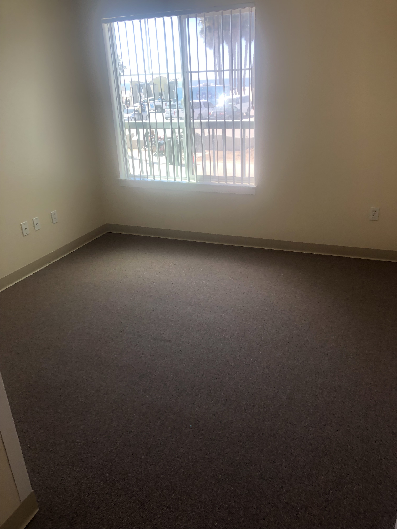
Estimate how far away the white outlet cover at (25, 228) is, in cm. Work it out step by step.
Edge pixels: (23, 221), (26, 235)
Physical size: about 12.1 cm
Size in pixels = sqrt((26 - 23)^2 + (235 - 221)^2) = 14 px
Focal length: about 390 px
Depth = focal length * physical size / size in pixels = 390 * 12.1 / 14 = 337.1 cm
